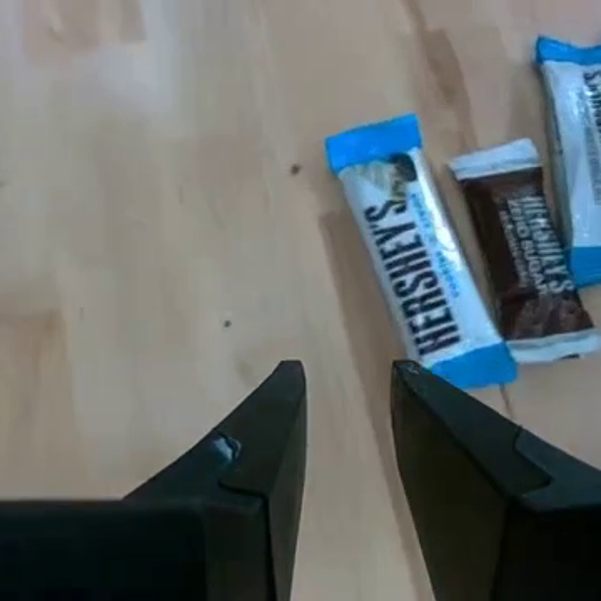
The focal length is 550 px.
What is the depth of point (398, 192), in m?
0.18
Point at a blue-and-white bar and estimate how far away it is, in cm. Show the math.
Position in the image: (421, 251)
Opposite edges: (366, 125), (470, 388)
Size in pixels = √((470 − 366)² + (388 − 125)²) = 283 px
True size ≈ 9.3 cm
Depth = focal length × true size / size in pixels = 550 × 9.3 / 283 = 18.1 cm
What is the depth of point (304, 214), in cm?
18.5
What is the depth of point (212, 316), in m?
0.17
